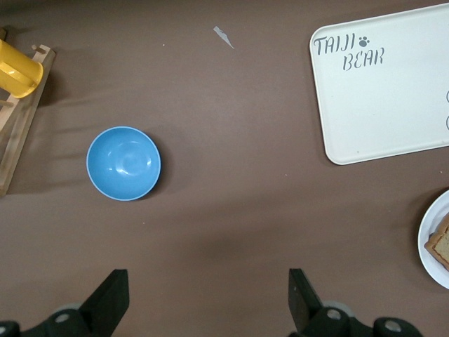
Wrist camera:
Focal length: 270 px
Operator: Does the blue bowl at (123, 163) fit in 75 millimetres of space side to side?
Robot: No.
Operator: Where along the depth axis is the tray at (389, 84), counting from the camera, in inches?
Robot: 20.5
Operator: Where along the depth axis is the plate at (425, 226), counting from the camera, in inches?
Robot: 20.5
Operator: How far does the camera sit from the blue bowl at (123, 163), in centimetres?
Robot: 52.4
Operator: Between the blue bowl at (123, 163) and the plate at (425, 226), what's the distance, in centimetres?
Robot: 59.5
